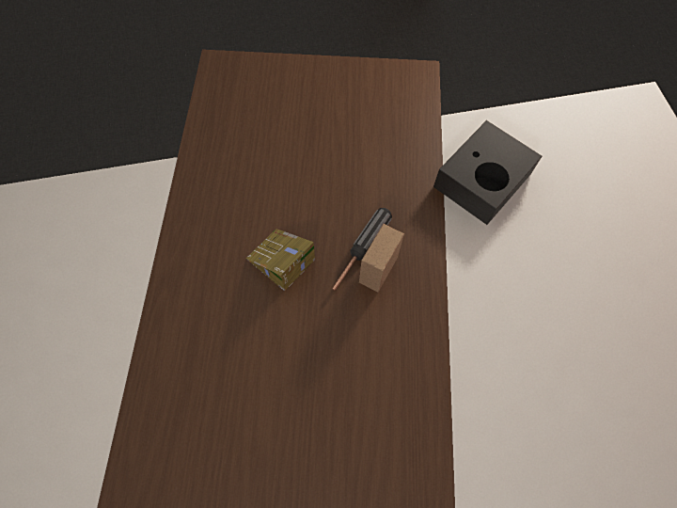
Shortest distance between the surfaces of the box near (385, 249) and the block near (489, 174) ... 0.093 metres
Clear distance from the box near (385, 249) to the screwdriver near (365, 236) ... 0.004 metres
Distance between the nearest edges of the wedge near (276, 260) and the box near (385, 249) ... 0.051 metres
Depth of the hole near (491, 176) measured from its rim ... 0.029 metres
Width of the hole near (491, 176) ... 0.036 metres
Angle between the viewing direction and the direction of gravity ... 25°
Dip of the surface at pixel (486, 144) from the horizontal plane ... 0°
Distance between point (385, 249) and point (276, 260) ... 0.105 metres
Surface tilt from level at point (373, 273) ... 90°
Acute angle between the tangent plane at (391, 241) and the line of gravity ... 89°
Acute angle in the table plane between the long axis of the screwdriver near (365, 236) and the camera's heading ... 31°
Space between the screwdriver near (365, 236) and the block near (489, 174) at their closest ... 0.062 metres
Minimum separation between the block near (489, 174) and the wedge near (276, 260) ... 0.155 metres
